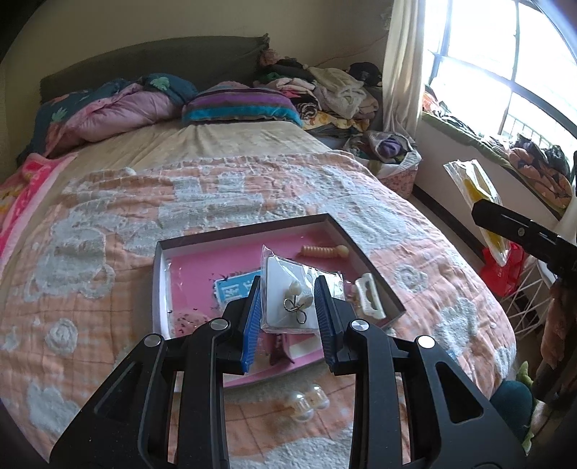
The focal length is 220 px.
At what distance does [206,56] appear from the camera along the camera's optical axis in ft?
4.238

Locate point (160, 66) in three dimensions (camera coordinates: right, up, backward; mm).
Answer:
(-1002, 1278, -1168)

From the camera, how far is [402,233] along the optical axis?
17.38 inches

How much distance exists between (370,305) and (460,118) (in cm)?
200.9

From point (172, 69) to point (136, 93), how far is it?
71.2 cm

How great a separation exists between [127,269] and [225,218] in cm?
20.7

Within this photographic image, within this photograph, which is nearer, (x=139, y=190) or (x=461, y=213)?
(x=139, y=190)

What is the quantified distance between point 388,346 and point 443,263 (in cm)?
43.0

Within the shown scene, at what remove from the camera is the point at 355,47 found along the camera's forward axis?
153.4 centimetres

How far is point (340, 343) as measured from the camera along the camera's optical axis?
7.2 cm

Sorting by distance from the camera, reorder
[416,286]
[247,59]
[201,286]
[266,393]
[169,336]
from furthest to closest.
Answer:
[247,59], [416,286], [201,286], [169,336], [266,393]

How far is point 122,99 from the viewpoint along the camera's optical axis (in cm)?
75.6

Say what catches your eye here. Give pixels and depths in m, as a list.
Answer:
- bed (224, 152): 0.675 m
- tray (161, 285): 0.266 m

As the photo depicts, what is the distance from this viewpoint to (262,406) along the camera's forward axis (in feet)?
0.596

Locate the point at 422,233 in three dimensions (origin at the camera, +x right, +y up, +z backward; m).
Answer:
(0.315, -0.007, -0.454)

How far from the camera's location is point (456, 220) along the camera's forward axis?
4.393ft

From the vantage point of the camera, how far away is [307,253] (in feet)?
1.168

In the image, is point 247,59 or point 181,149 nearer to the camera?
point 181,149
